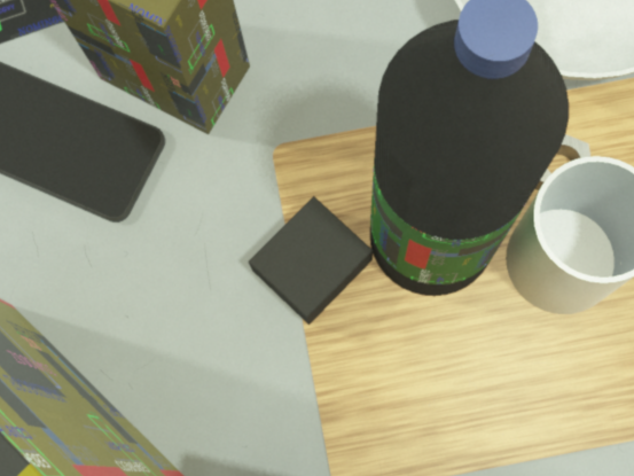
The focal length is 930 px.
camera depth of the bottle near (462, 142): 39.6 cm
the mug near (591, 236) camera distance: 64.5 cm
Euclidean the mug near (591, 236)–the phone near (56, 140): 38.5 cm
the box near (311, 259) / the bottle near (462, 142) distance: 24.0 cm
